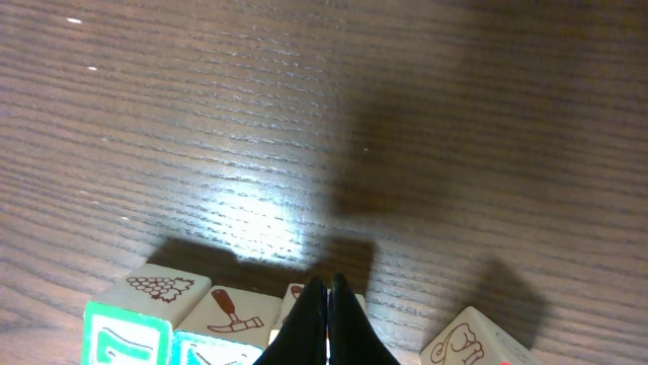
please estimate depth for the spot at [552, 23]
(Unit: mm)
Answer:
approx. 105 mm
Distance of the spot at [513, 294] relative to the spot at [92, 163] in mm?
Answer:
approx. 169 mm
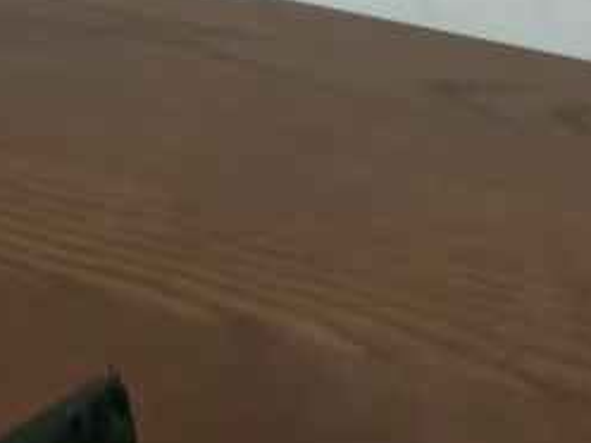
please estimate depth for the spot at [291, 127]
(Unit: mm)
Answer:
approx. 465 mm
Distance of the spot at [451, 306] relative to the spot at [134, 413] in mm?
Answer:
approx. 141 mm
